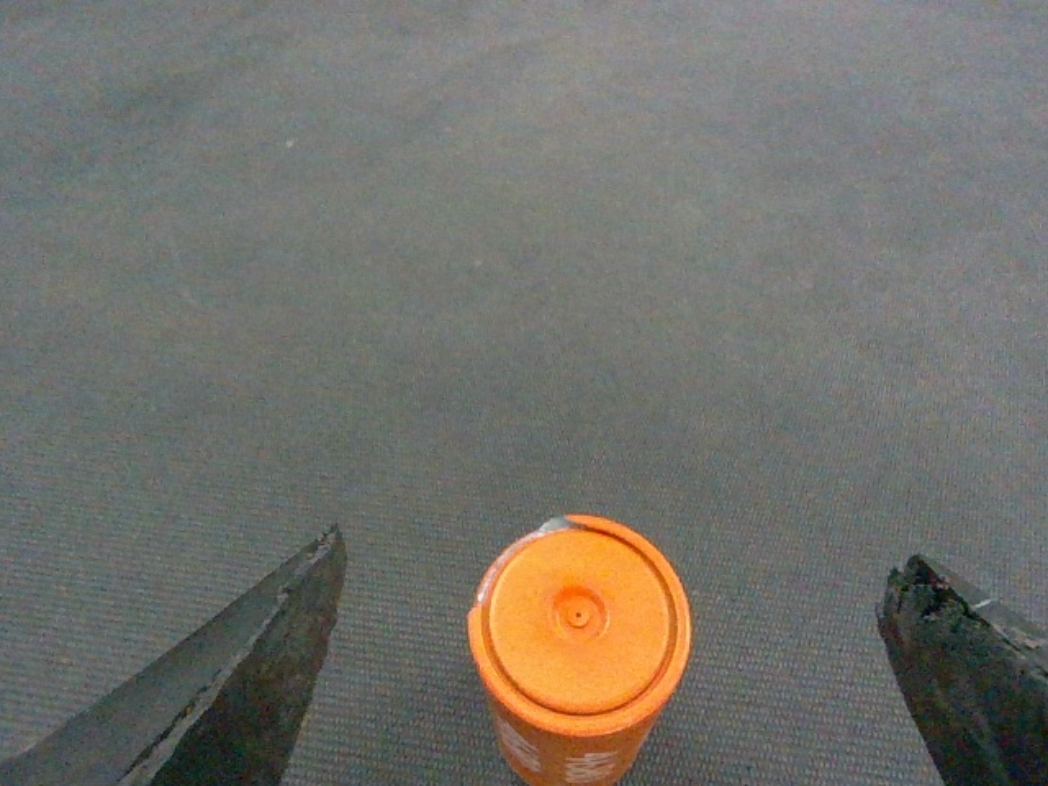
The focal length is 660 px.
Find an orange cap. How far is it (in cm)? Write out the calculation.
Pixel: (580, 621)
Edges: (483, 681), (688, 618)
Apparent size = sqrt((688 - 483)^2 + (681 - 618)^2) = 214 px
Physical size ≈ 4.2 cm
Depth = focal length * physical size / apparent size = 660 * 4.2 / 214 = 13.0 cm
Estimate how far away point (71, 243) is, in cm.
35.5
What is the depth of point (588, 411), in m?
0.28
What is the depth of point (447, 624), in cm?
21.4
